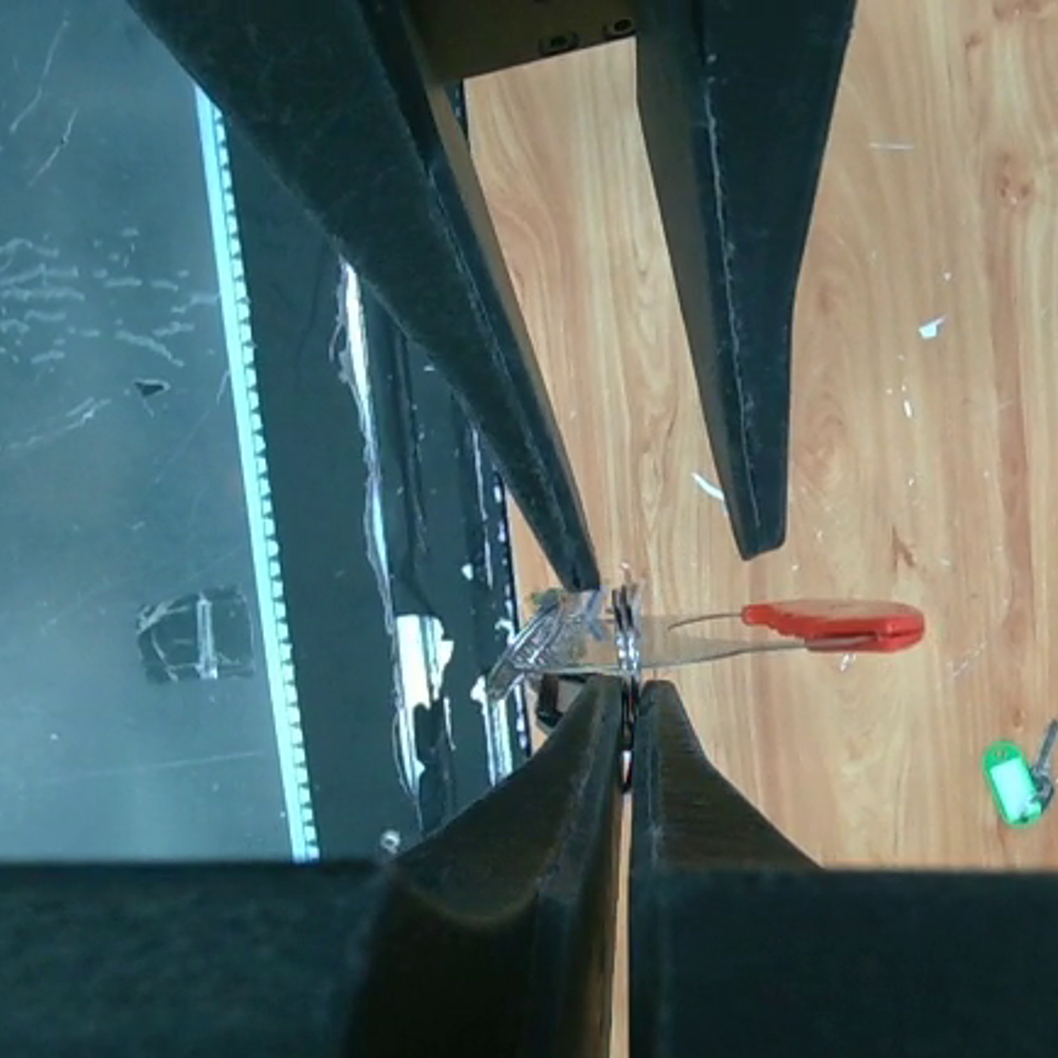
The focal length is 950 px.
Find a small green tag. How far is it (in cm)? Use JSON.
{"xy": [1008, 769], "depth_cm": 50.9}
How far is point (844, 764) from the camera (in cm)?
51.0
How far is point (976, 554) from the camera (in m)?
0.502
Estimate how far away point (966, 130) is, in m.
0.480
